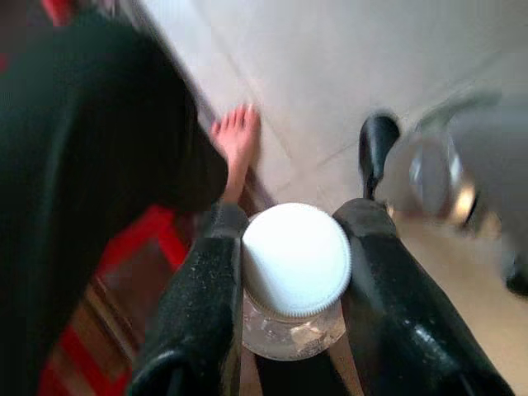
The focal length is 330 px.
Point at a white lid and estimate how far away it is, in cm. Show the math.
Location: (295, 263)
Endpoints: (296, 204), (296, 317)
Size in pixels = 317 - 204 = 113 px
Physical size ~ 2.7 cm
Distance = focal length * physical size / size in pixels = 330 * 2.7 / 113 = 7.9 cm
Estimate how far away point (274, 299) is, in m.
0.075
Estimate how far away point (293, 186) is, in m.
0.655
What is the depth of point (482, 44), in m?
0.538
